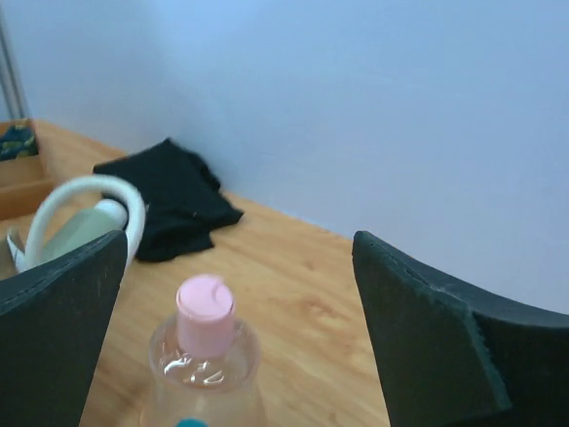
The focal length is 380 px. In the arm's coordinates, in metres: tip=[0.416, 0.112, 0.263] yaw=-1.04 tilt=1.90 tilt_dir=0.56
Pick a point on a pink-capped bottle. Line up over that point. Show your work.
Pink-capped bottle: at (205, 348)
Spot straight below the gripper: (224, 378)
Error right in the image ≈ -0.011 m
Error up in the image ≈ 0.007 m
Image right, in the arm's axes = (cos(yaw), sin(yaw)) = (cos(-1.04), sin(-1.04)) = (0.506, -0.862)
Image up, in the arm's axes = (-sin(yaw), cos(yaw)) = (0.862, 0.506)
Move = error right × image right + error up × image up = -0.011 × (0.506, -0.862) + 0.007 × (0.862, 0.506) = (0.000, 0.013) m
Goal = tip + move = (0.416, 0.112) + (0.000, 0.013) = (0.416, 0.125) m
Length of the move = √(0.000² + 0.013²) = 0.013 m
Lined up before the move (within 0.02 m)? 0.013 < 0.02, so yes
